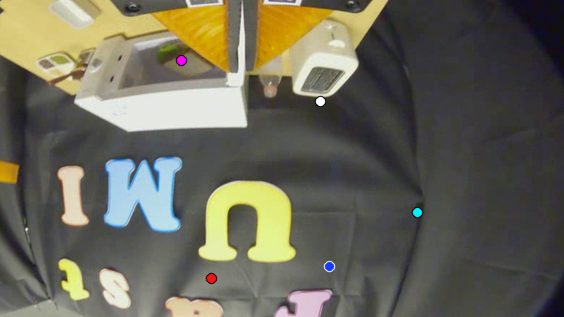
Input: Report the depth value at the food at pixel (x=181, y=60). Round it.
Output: 58 cm.
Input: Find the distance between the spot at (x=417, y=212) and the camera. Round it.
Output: 78 cm.
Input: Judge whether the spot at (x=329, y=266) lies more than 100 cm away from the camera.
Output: No.
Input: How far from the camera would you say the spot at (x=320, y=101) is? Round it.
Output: 85 cm.
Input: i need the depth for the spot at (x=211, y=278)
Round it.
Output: 76 cm.
